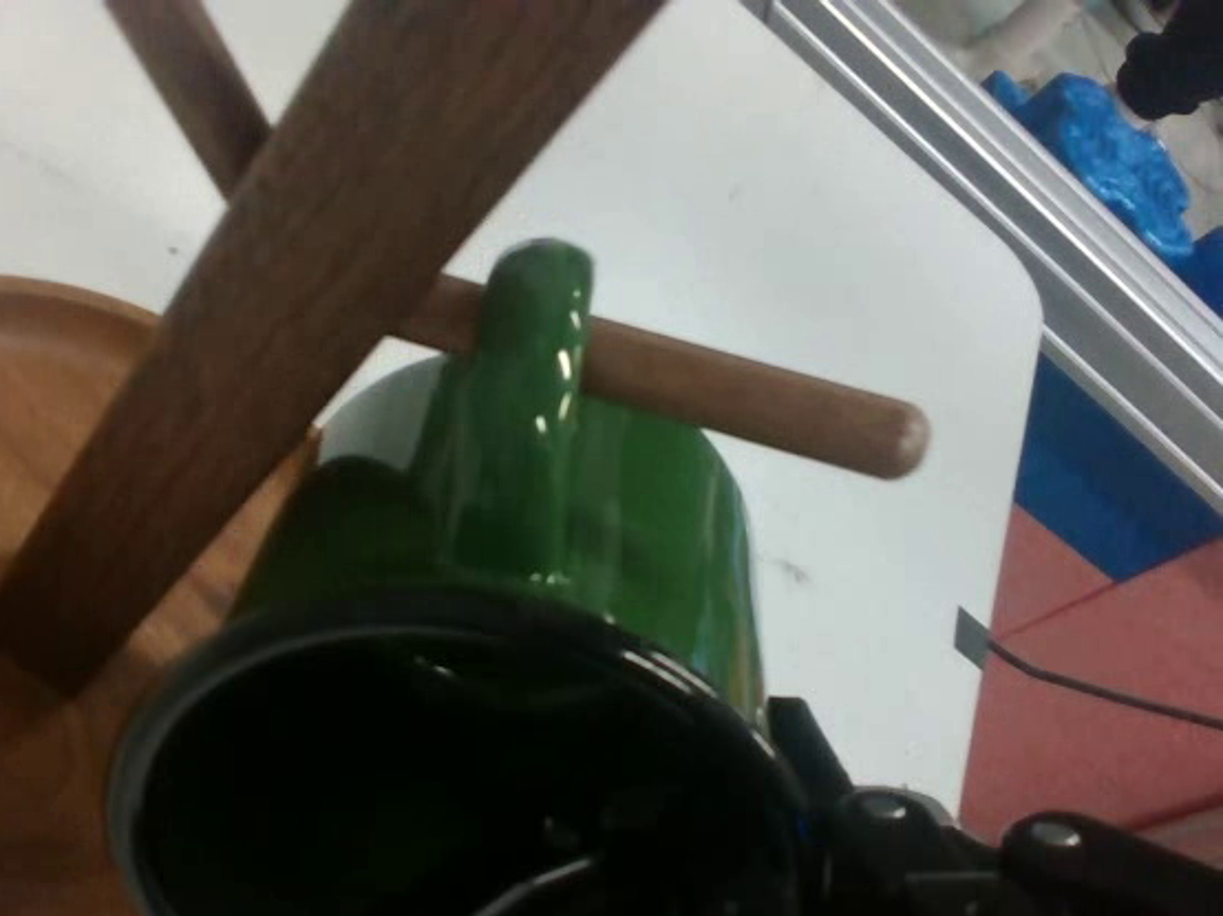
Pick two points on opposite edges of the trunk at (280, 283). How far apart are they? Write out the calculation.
True size ≈ 2.2 cm
Opposite edges: (215, 230), (367, 355)
Apparent size = √((367 − 215)² + (355 − 230)²) = 197 px
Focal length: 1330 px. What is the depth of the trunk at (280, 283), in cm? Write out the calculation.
Depth = focal length × true size ÷ apparent size = 1330 × 2.2 ÷ 197 = 14.9 cm
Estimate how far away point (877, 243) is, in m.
0.503
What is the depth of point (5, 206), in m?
0.303
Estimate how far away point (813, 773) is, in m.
0.154
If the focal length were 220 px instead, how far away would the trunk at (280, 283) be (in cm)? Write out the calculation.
Depth = focal length × true size ÷ apparent size = 220 × 2.2 ÷ 197 = 2.5 cm
